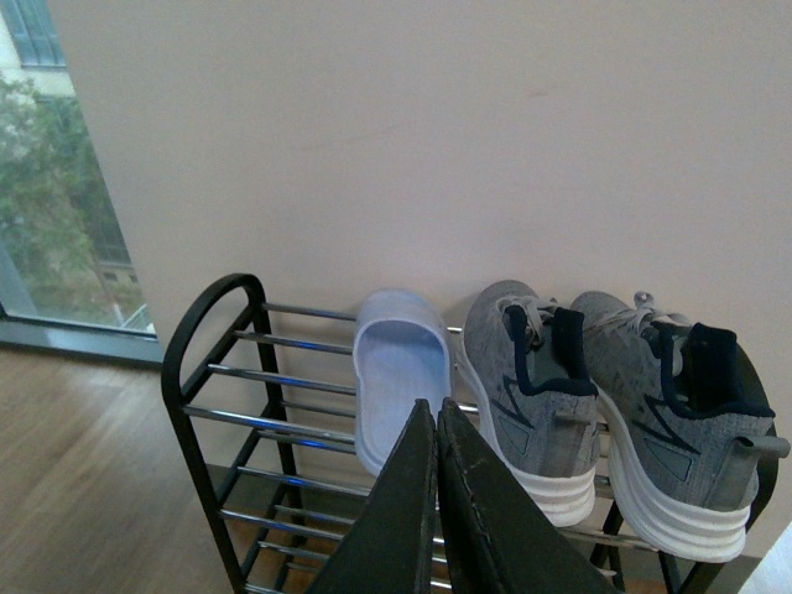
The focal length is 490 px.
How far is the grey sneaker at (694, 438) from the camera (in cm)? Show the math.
Physical size ≈ 16.7 cm
Endpoints: (666, 314), (722, 560)
Size in the image = √((722 − 666)² + (560 − 314)²) = 252 px
Depth = focal length × physical size ÷ size in the image = 490 × 16.7 ÷ 252 = 32.5 cm
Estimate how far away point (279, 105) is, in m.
0.470
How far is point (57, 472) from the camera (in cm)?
115.9
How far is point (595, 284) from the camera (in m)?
0.510
